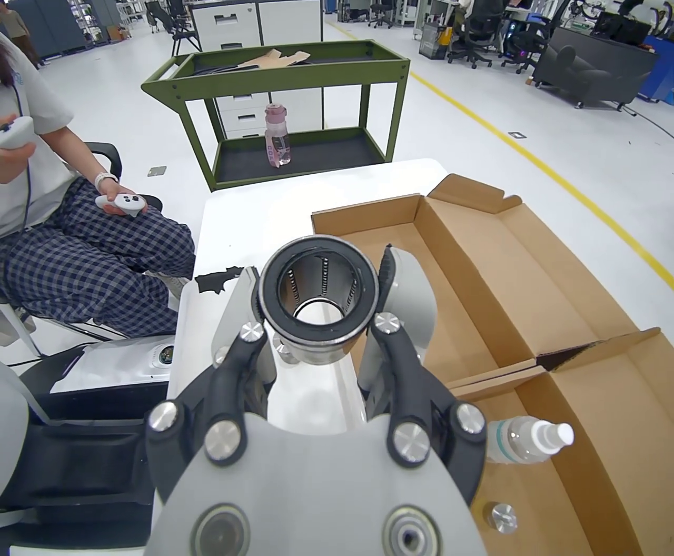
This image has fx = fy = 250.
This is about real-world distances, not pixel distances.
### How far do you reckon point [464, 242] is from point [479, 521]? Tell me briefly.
roughly 0.343 meters

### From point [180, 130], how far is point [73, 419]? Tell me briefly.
I get 2.380 meters.

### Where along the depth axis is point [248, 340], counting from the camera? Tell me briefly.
Point [248, 340] sits about 0.084 meters away.

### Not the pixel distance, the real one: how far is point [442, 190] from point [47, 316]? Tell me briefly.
Looks like 0.917 meters.

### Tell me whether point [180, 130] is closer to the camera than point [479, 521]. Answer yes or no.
No.

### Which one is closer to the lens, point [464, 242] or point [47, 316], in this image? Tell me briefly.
Point [464, 242] sits closer.

